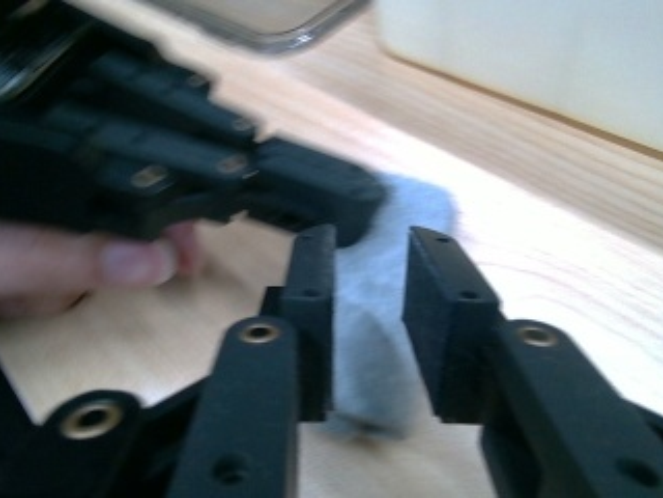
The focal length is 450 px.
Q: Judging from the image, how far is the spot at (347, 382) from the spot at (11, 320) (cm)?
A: I get 14.4 cm.
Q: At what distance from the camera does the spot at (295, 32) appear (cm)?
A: Roughly 26.8 cm from the viewpoint.
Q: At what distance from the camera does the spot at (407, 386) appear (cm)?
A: Estimated at 12.2 cm.
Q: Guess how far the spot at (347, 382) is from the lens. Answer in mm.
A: Somewhere near 122 mm.
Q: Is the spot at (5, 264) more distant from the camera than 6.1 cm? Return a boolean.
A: true
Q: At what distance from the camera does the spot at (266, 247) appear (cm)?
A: Depth: 18.1 cm.
